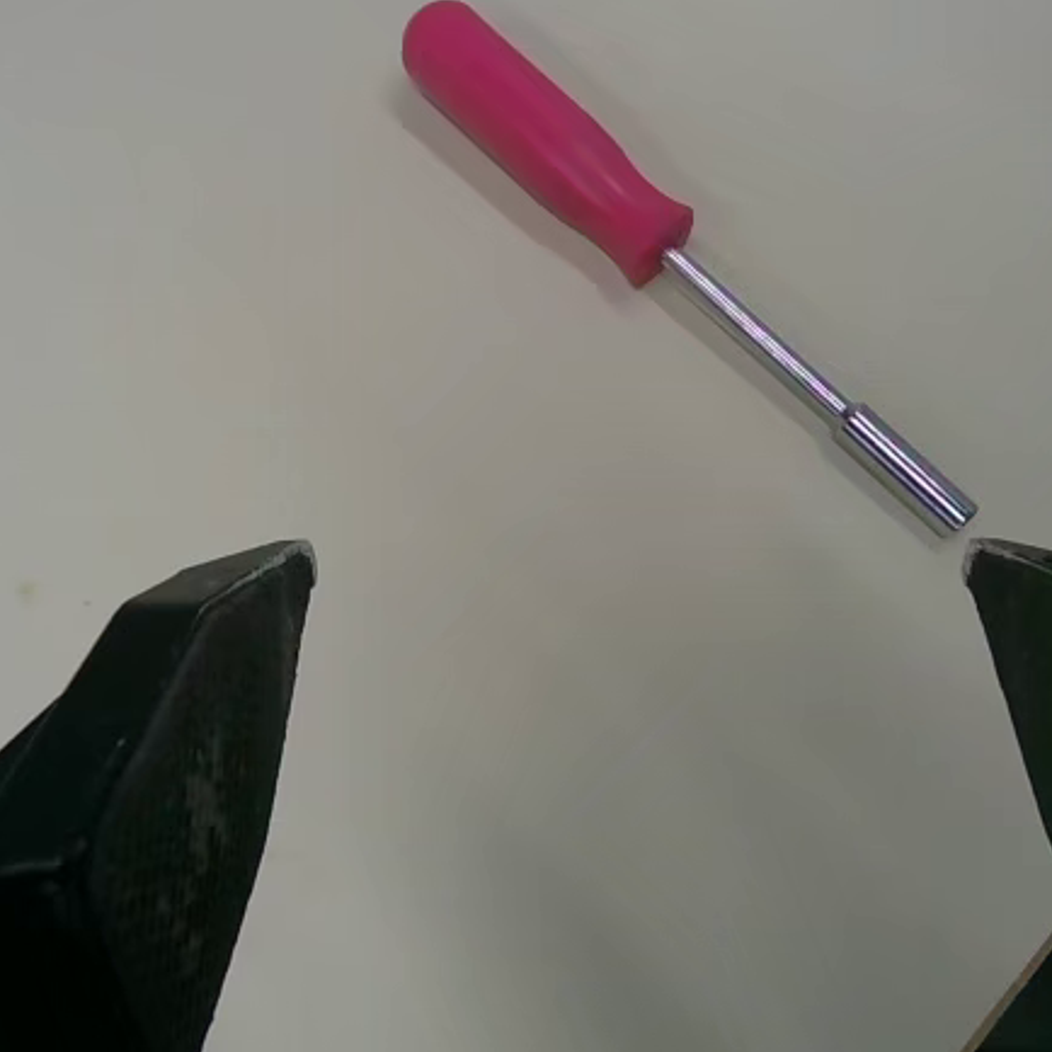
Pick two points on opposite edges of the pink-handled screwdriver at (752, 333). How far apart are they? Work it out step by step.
Actual size ≈ 17.4 cm
Opposite edges: (412, 18), (962, 527)
Size in pixels = √((962 - 412)² + (527 - 18)²) = 749 px
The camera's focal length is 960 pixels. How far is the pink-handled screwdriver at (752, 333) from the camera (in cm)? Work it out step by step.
Distance = focal length · actual size / size in pixels = 960 · 17.4 / 749 = 22.3 cm
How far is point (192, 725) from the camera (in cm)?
6.9
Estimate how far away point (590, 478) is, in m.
0.209
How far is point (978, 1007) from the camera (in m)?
0.161
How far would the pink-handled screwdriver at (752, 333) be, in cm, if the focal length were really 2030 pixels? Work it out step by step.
Distance = focal length · actual size / size in pixels = 2030 · 17.4 / 749 = 47.2 cm
